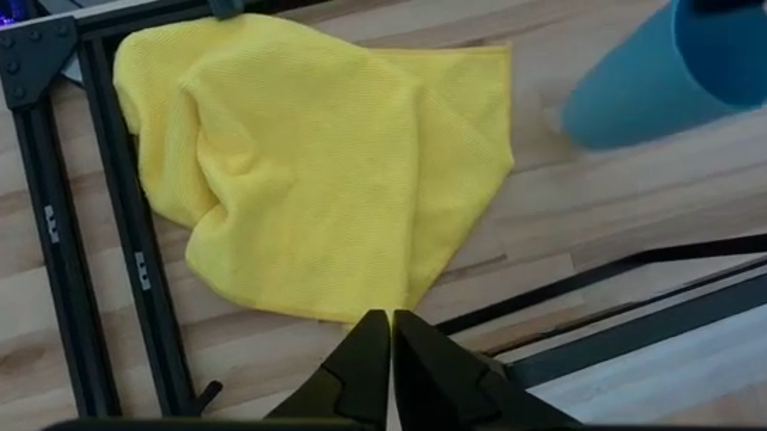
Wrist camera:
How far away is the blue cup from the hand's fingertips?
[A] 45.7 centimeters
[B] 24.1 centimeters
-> [B] 24.1 centimeters
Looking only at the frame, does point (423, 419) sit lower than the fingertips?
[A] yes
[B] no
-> [A] yes
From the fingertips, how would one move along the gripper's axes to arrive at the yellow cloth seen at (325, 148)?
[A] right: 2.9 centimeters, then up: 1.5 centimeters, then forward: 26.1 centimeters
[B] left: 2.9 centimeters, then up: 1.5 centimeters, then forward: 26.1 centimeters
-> [B] left: 2.9 centimeters, then up: 1.5 centimeters, then forward: 26.1 centimeters
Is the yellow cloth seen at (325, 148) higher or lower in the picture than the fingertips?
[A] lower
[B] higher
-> [B] higher
